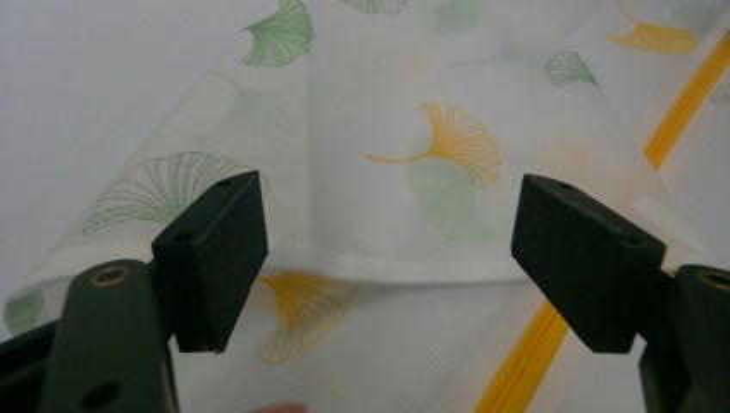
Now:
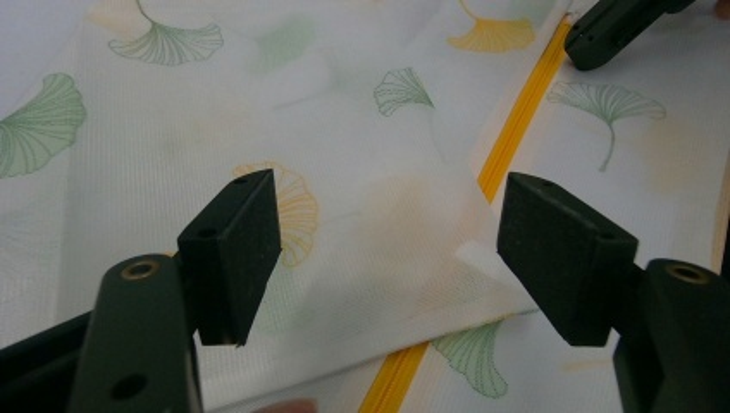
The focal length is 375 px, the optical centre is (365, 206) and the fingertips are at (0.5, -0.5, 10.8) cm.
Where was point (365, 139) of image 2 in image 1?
[538, 102]
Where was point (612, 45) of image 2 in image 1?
out of view
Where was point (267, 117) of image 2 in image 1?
[447, 70]
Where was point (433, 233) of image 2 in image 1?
[606, 185]
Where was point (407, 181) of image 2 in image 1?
[578, 141]
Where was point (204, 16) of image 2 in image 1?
out of view
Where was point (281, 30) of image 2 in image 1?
[455, 3]
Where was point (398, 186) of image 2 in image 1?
[570, 144]
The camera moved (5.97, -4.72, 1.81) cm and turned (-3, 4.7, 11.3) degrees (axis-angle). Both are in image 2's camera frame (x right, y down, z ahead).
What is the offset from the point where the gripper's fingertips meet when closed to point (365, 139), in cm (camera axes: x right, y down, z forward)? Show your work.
In image 1: (538, 102)
Lens distortion: small
Without the rotation = (538, 102) rotated by (3, -4.7, -11.3) degrees = (480, 56)
Shift in x = 480 - 365 = 115 px
Pixels from centre = 480 - 365 = 115 px
Depth = (focal length * move right - pixels from centre * move ahead) / shift = (375 * 5.97 - 115 * 1.81) / 115 = (2238.75 - 208.15) / 115 = 2030.6 / 115 = 17.7 cm
Right of the camera = (x - centre x) * depth / focal length = (365 - 365) * 17.7 / 375 = 0.0 cm
Down from the camera = (y - centre y) * depth / focal length = (139 - 206) * 17.7 / 375 = -3.2 cm
From the fingertips = (right, down, depth) - fingertips = (0.0, -3.2, 17.7) - (0.5, -0.5, 10.8) = (-0.5, -2.7, 6.9) cm
Between the fingers? no
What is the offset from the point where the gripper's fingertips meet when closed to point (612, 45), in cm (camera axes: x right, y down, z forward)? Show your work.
In image 1: out of view, so can't triangulate
Estimated depth ≈ 19.0 cm
Right of the camera ≈ 12.7 cm
Down from the camera ≈ -8.3 cm
From the fingertips = (right, down, depth) - fingertips = (12.7, -8.3, 19.0) - (0.5, -0.5, 10.8) = (12.2, -7.8, 8.2) cm
Between the fingers? no
